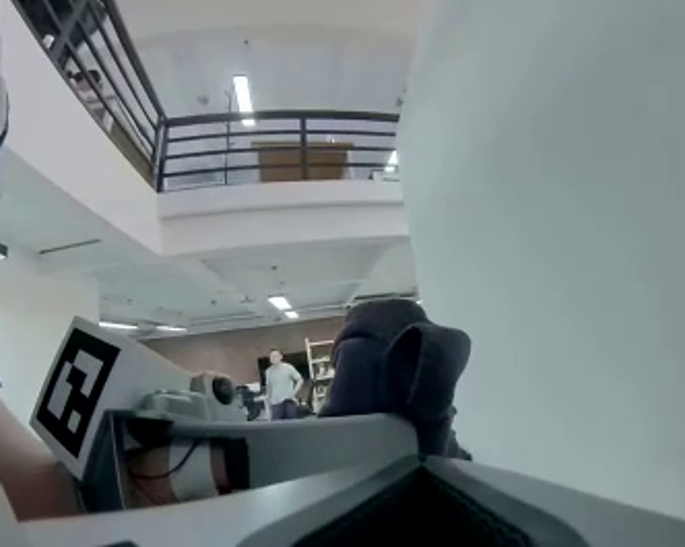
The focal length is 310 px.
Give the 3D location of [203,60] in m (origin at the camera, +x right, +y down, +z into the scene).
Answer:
(-2.137, -3.030, 4.191)

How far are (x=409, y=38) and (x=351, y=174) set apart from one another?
2.504m

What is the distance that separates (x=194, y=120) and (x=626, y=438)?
11.404 feet

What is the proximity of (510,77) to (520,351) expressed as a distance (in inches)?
14.53

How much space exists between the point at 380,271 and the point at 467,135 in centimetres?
353.8

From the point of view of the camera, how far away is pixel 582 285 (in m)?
0.253

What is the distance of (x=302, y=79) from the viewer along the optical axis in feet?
15.400

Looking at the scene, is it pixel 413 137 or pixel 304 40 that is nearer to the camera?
pixel 413 137

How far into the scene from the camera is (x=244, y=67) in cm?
440.1

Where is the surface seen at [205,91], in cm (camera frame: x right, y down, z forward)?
(-227.1, -284.3, 474.6)

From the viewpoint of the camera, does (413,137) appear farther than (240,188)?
No

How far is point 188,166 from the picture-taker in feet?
9.502

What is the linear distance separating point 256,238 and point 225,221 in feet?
0.890

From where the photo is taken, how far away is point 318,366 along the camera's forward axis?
260.45 inches

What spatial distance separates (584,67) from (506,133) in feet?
0.463

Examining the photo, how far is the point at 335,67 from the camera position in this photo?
447.3 cm

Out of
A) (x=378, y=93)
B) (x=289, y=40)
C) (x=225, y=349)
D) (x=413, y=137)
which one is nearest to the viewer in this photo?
(x=413, y=137)

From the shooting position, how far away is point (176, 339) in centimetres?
628.6

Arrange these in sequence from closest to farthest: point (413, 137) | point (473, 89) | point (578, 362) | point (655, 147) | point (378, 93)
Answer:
point (655, 147), point (578, 362), point (473, 89), point (413, 137), point (378, 93)

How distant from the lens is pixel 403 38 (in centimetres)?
386.1

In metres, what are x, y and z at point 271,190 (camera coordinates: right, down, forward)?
(-0.560, -0.636, 2.489)

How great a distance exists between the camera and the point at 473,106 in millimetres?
426

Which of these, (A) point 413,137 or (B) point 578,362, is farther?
(A) point 413,137
